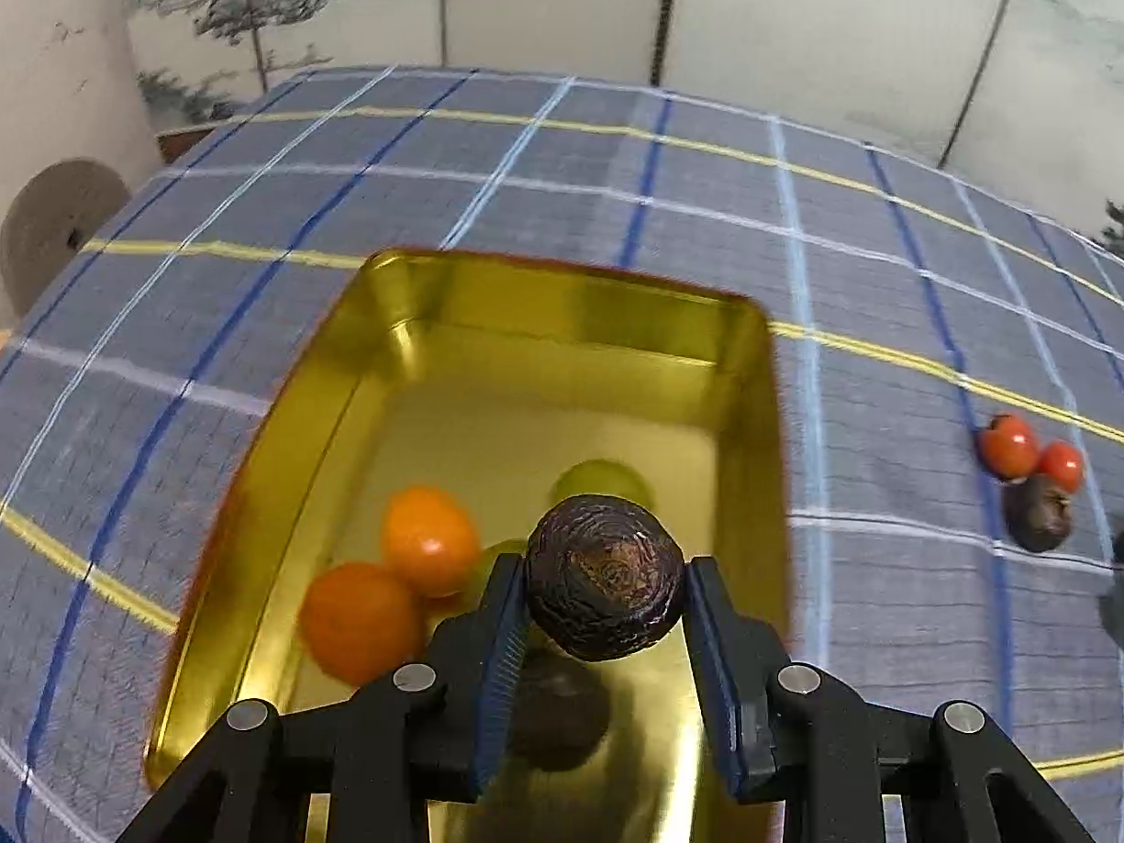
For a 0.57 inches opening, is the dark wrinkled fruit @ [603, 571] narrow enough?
no

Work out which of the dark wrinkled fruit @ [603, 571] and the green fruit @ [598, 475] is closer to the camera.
the dark wrinkled fruit

